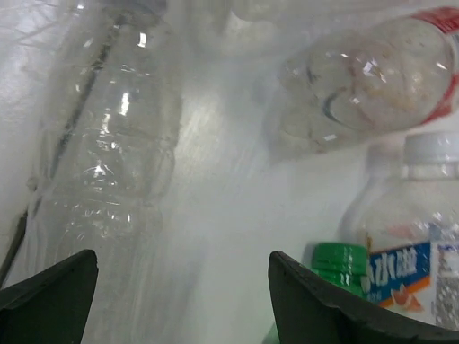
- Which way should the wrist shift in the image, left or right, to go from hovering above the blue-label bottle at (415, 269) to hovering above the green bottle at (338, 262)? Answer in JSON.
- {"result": "left"}
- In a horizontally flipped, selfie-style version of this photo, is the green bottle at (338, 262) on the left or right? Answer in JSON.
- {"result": "left"}
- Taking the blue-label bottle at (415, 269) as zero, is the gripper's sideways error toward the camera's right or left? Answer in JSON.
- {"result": "left"}
